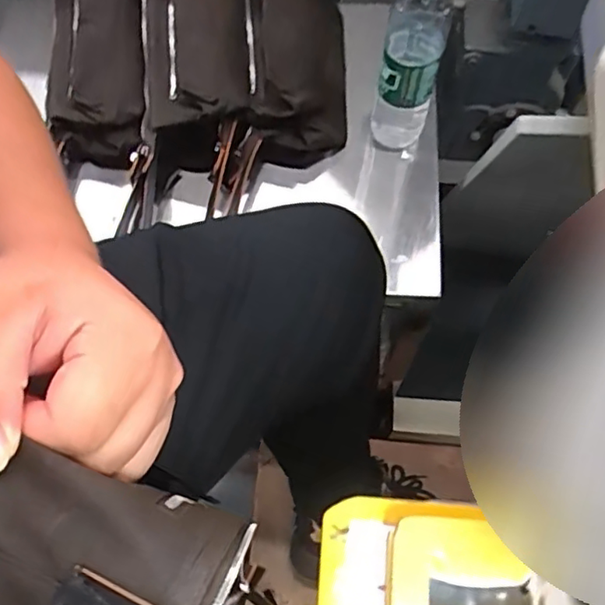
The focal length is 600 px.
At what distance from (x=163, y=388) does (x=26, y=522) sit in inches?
2.88

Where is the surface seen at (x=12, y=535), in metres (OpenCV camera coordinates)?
(-0.102, 0.081, 0.193)

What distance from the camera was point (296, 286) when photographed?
2.129 feet

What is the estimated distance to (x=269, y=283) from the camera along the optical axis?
0.647 metres

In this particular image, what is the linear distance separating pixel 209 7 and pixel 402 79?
25.4 cm

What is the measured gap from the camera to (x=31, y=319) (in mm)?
220

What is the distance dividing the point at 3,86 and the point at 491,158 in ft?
1.690

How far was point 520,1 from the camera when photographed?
804 mm

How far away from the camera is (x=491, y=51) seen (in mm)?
877

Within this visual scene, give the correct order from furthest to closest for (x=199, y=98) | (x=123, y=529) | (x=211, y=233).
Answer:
(x=199, y=98) → (x=211, y=233) → (x=123, y=529)

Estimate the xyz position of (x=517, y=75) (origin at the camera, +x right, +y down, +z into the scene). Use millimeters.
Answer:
(276, -280, 897)

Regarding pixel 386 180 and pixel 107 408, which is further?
pixel 386 180

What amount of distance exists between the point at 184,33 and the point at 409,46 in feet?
0.867

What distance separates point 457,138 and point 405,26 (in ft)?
1.004

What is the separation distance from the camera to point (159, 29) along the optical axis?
0.807 m

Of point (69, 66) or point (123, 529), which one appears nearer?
point (123, 529)

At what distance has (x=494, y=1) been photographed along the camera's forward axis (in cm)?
91.4

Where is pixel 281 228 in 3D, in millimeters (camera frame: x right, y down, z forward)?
(-23, -65, 620)

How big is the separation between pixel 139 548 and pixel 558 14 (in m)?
0.775

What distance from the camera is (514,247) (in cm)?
123.5

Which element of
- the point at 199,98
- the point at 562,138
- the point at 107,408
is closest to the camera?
the point at 107,408

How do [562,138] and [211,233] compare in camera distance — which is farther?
[562,138]

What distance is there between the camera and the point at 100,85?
30.49 inches
